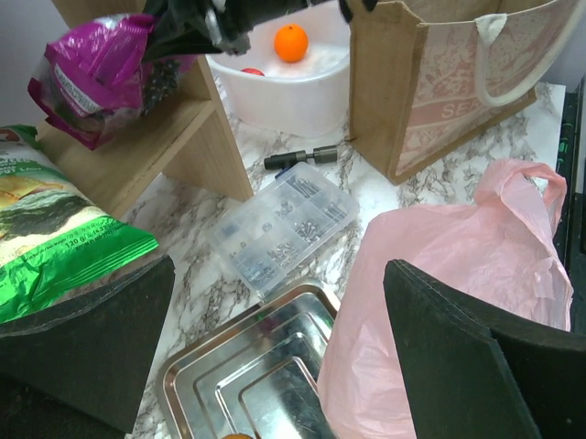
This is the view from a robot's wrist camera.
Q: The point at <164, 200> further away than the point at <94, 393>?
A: Yep
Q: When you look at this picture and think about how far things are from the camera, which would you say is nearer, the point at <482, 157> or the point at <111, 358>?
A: The point at <111, 358>
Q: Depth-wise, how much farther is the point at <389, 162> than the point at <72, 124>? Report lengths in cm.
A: Approximately 25.3 centimeters
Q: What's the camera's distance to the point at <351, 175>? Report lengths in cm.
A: Approximately 61.7 centimeters
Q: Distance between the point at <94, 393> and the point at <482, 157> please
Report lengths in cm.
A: Approximately 65.2 centimeters
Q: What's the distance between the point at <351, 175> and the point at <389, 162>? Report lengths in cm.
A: Approximately 7.0 centimeters
